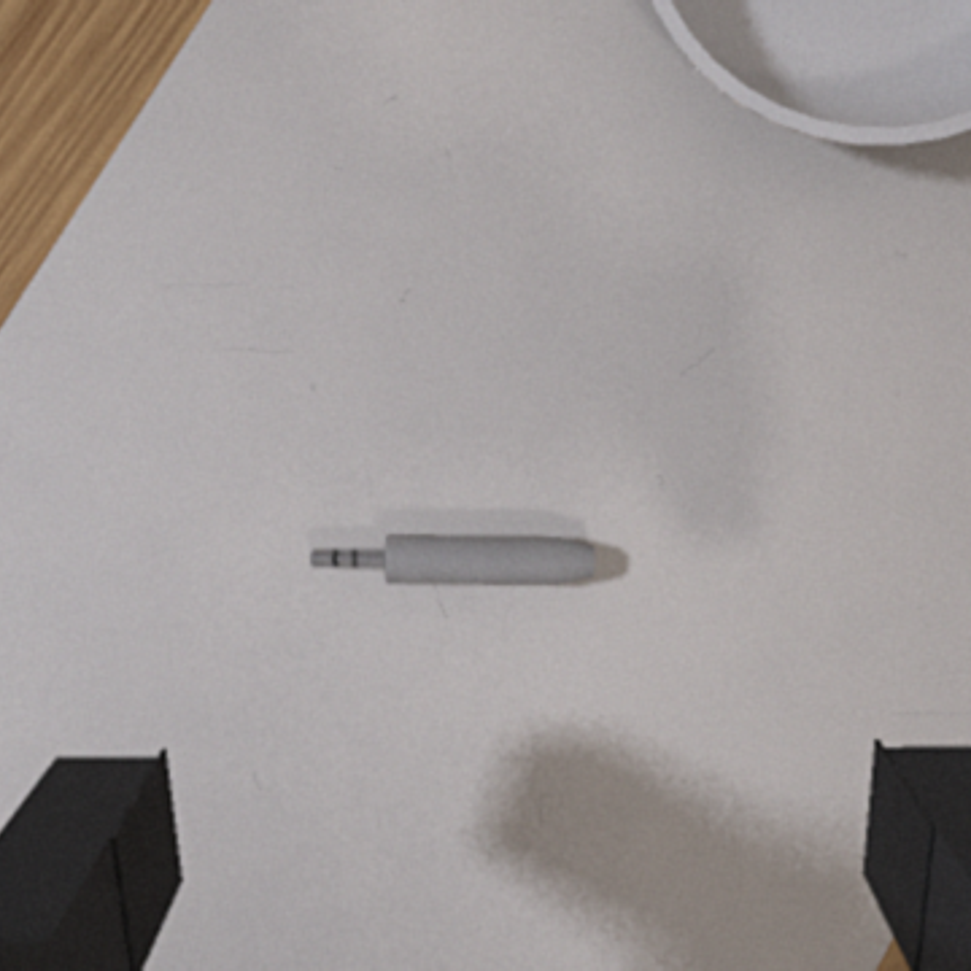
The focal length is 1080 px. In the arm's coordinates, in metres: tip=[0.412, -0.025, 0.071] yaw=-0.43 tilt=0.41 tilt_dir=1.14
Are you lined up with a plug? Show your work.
Plug: at (467, 559)
Going straight down, the gripper lands at: (519, 751)
Offset right in the image ≈ -0.009 m
Offset up in the image ≈ 0.036 m
Image right, in the arm's axes = (cos(yaw), sin(yaw)) = (cos(-0.43), sin(-0.43)) = (0.909, -0.417)
Image up, in the arm's axes = (-sin(yaw), cos(yaw)) = (0.417, 0.909)
Move = offset right · image right + offset up · image up = -0.009 · (0.909, -0.417) + 0.036 · (0.417, 0.909) = (0.007, 0.036) m
New position = tip + move = (0.412, -0.025) + (0.007, 0.036) = (0.419, 0.011) m
Length of the move = √(0.007² + 0.036²) = 0.037 m
Lined up (within 0.02 m)? 0.037 ≥ 0.02, so no
